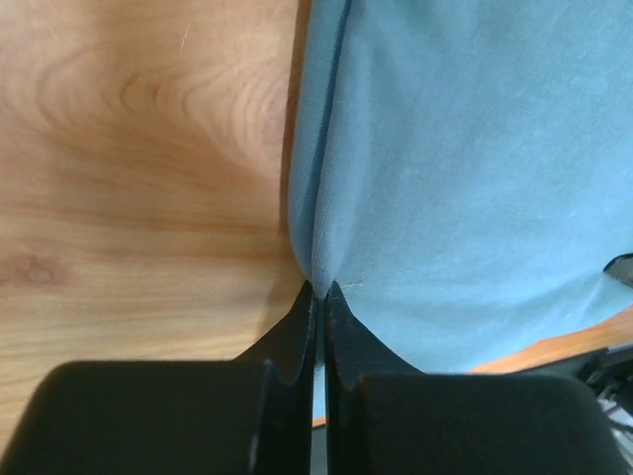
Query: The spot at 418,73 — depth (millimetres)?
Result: ~114 mm
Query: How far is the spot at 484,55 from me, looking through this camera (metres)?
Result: ~0.12 m
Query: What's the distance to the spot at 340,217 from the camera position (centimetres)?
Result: ~13 cm
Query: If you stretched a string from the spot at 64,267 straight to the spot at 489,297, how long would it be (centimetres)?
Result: ~19 cm
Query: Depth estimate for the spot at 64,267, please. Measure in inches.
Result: ~4 in
